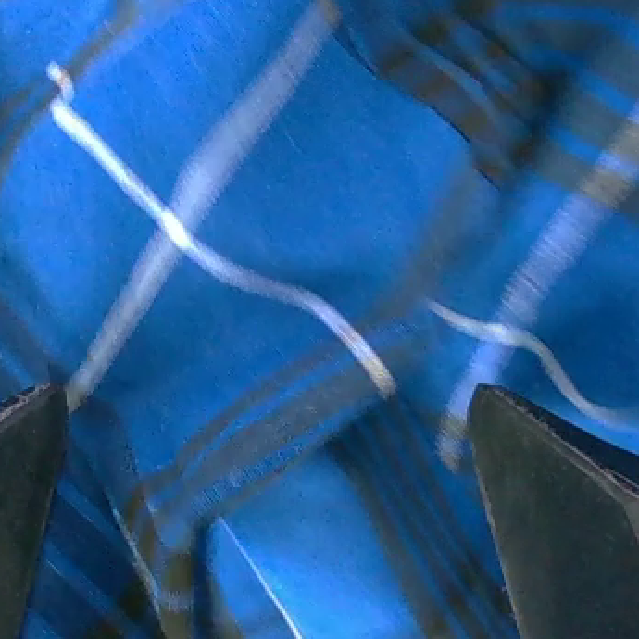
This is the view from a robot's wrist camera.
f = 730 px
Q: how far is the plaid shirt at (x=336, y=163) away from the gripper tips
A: That's about 5.1 centimetres.
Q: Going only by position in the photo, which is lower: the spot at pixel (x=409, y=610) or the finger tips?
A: The spot at pixel (x=409, y=610) is lower in the photo.
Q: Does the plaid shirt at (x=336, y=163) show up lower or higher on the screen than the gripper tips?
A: In the picture, the plaid shirt at (x=336, y=163) appears higher than the gripper tips.
